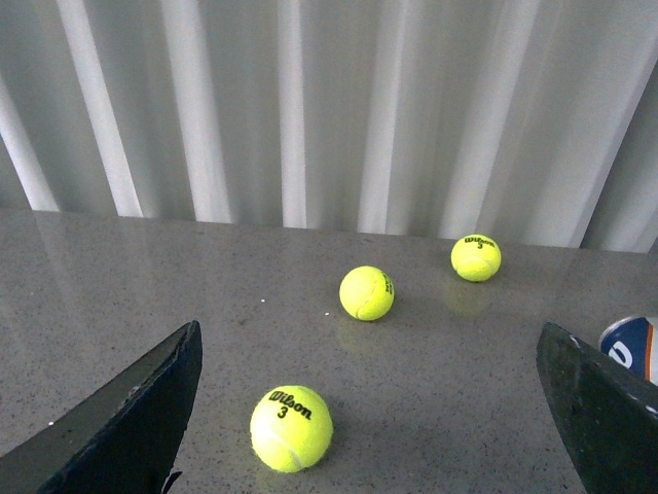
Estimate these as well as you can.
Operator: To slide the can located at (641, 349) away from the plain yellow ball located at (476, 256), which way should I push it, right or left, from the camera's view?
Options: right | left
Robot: right
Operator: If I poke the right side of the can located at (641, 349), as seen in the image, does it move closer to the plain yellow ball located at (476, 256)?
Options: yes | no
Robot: yes
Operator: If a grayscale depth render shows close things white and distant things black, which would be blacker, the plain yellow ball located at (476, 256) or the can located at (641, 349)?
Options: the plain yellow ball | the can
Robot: the plain yellow ball
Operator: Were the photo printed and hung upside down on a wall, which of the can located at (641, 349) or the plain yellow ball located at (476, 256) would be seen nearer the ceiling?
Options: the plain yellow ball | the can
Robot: the can
